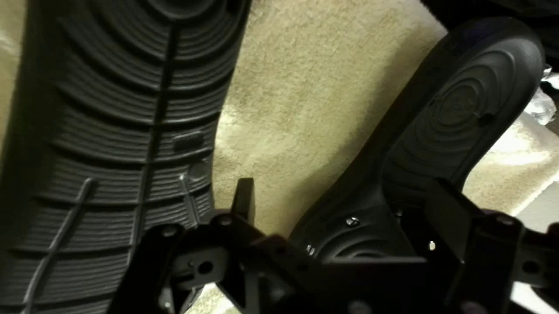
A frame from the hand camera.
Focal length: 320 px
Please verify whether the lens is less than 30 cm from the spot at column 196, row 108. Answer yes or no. Yes.
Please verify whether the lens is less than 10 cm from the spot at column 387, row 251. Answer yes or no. No.
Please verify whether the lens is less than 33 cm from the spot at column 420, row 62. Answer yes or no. Yes.
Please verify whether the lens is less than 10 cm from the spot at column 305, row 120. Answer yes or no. No.
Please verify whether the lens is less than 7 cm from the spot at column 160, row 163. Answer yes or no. No.
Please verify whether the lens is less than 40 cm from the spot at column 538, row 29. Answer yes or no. No.
